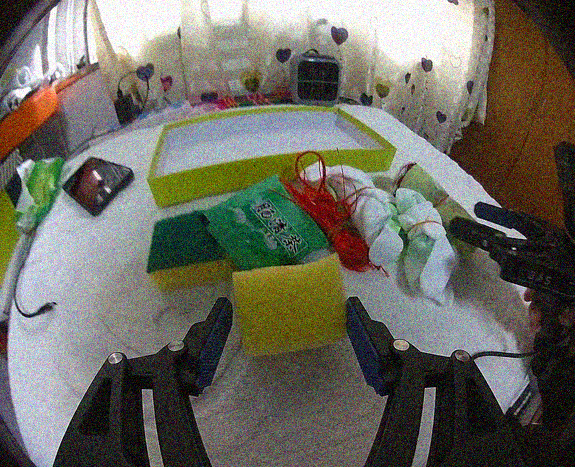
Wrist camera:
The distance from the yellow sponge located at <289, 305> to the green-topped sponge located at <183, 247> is eight centimetres.
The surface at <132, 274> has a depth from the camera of fifteen centimetres.
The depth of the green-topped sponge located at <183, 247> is thirteen centimetres.
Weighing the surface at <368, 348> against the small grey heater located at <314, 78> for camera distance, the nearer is the surface at <368, 348>.
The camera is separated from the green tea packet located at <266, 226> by fifteen centimetres.
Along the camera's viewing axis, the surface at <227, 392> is ten centimetres out.
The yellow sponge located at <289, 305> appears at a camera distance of eleven centimetres.
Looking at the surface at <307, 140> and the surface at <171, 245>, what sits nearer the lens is the surface at <171, 245>.
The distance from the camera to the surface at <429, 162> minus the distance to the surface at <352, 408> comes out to twenty centimetres.
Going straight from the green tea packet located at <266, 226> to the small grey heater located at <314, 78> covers forty-three centimetres.
